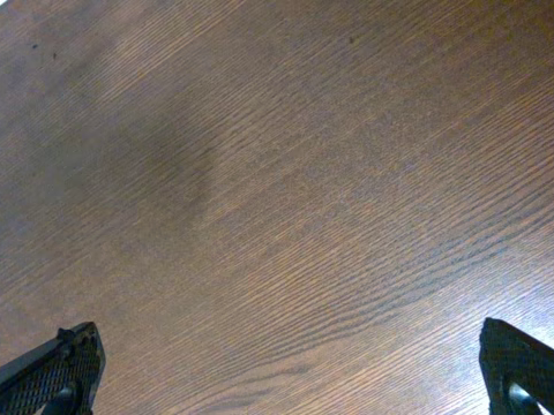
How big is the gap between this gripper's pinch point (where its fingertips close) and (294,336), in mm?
198

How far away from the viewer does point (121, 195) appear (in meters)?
0.316

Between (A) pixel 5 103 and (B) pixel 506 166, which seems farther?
(A) pixel 5 103

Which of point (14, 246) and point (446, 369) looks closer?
point (446, 369)

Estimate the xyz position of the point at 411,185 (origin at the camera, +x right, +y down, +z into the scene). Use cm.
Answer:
(10.0, -1.7, 27.7)

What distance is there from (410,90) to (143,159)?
22.2 cm

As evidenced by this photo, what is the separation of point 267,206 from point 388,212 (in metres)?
0.092

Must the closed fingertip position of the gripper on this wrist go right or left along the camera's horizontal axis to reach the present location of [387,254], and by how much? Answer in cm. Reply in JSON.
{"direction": "right", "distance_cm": 8.0}

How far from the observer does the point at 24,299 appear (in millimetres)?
324

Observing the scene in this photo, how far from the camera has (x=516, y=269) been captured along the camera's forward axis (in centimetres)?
26.0

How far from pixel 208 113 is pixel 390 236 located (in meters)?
0.175

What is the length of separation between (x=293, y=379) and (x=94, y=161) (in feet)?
0.799

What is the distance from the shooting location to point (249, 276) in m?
0.292

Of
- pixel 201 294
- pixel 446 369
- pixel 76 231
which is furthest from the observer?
pixel 76 231

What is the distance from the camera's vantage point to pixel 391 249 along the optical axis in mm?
275

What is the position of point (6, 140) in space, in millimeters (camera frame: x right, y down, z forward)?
(-247, -62, 341)

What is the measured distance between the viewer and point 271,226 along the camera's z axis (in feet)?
0.959

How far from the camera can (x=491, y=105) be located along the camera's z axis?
27.2 cm

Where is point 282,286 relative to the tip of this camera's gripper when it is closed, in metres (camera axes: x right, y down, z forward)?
(0.003, 0.026, 0.192)

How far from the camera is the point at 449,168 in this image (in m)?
0.273

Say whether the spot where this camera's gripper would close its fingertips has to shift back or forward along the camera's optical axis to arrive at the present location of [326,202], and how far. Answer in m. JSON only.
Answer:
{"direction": "forward", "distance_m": 0.192}

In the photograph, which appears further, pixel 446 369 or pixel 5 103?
pixel 5 103

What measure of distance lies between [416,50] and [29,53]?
1.123 ft

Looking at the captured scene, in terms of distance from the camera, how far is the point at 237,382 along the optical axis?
28.7cm

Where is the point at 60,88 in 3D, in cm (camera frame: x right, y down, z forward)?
(-19.5, -10.7, 33.6)

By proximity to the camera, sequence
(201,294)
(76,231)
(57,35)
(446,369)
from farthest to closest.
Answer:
(57,35)
(76,231)
(201,294)
(446,369)

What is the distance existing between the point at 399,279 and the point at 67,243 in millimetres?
274
